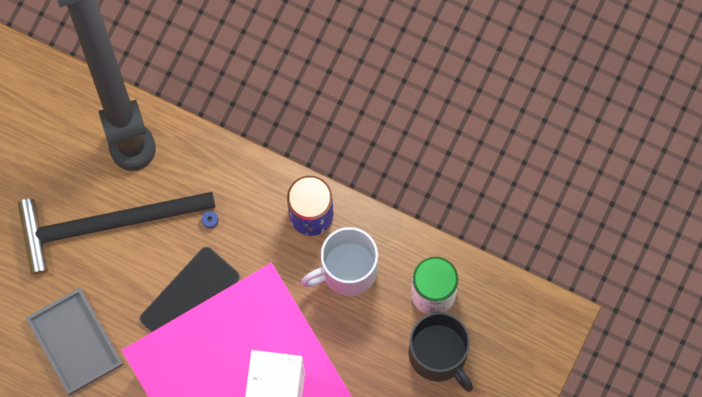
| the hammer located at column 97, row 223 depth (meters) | 3.66 |
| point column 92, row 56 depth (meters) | 3.37 |
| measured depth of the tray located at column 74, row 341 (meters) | 3.65 |
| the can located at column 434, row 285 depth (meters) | 3.54 |
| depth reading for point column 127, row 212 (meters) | 3.67 |
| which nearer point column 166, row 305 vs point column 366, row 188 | point column 166, row 305 |
